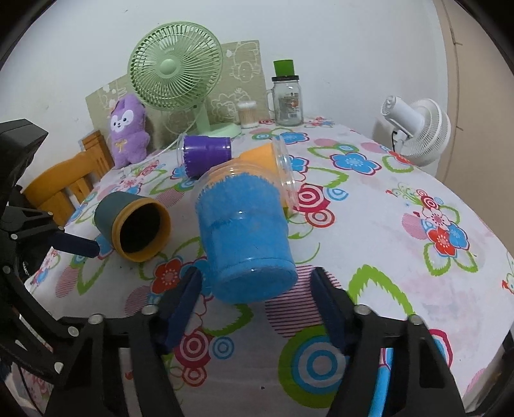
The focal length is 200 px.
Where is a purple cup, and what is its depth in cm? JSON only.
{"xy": [204, 152], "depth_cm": 27.2}
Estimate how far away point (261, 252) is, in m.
0.100
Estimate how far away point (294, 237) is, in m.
0.177
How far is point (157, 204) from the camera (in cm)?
18.2
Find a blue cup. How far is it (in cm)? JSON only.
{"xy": [243, 223], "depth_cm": 11.0}
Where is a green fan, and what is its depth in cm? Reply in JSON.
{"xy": [175, 64], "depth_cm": 27.6}
